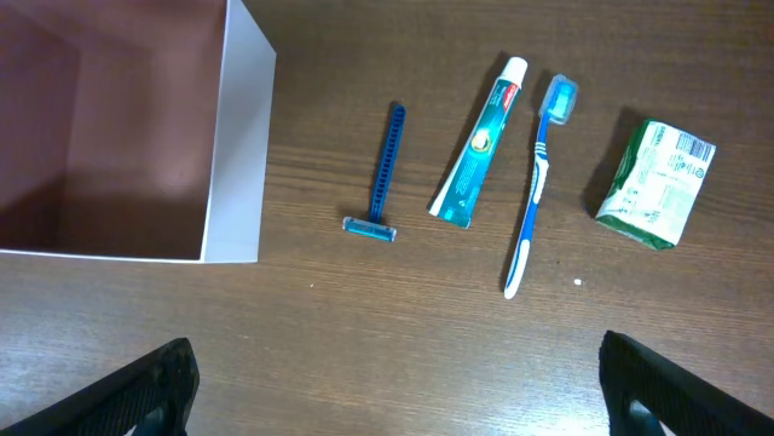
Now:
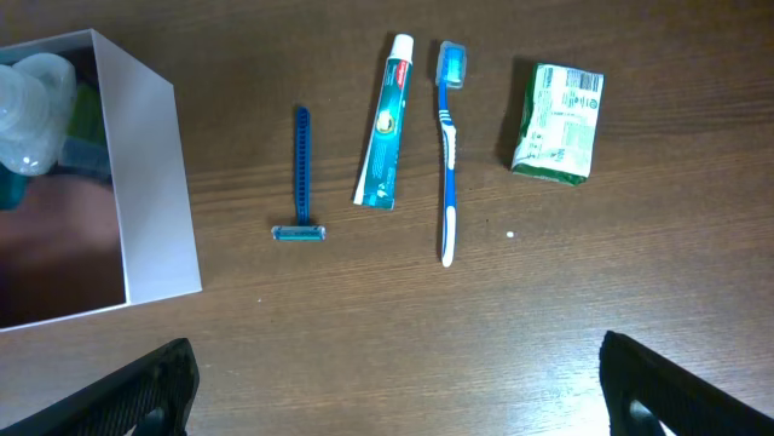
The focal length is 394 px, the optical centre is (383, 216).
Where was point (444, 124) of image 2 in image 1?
[538, 156]
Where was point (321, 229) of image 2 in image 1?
[392, 231]
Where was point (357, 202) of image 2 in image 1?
[432, 213]
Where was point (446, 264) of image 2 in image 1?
[508, 296]
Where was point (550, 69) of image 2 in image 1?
[663, 128]
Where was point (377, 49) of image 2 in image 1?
[487, 65]
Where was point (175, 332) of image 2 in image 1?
[220, 296]
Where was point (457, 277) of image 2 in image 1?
[515, 312]
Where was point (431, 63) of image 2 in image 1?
[537, 92]
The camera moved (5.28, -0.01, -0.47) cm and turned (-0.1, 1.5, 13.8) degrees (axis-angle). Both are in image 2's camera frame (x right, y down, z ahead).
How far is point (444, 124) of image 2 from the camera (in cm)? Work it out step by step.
Same point in image 1: (538, 156)
Lens distortion: small
With the camera's turn undone = (538, 156) rotated by (0.1, -1.5, -13.8) degrees = (508, 122)
Shift in x = 508 − 444 = 64 px
Pixels from centre = 508 − 383 = 125 px
Depth = (focal length × move right − pixels from centre × move ahead) / shift = (394 × 5.28 − 125 × (-0.47)) / 64 = (2080.32 − (-58.75)) / 64 = 2139.07 / 64 = 33.4 cm
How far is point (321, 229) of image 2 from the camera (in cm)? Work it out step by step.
Same point in image 1: (392, 231)
Lens distortion: small
With the camera's turn undone = (392, 231) rotated by (0.1, -1.5, -13.8) degrees = (385, 229)
Shift in x = 385 − 321 = 64 px
Pixels from centre = 385 − 383 = 2 px
Depth = (focal length × move right − pixels from centre × move ahead) / shift = (394 × 5.28 − 2 × (-0.47)) / 64 = (2080.32 − (-0.94)) / 64 = 2081.26 / 64 = 32.5 cm
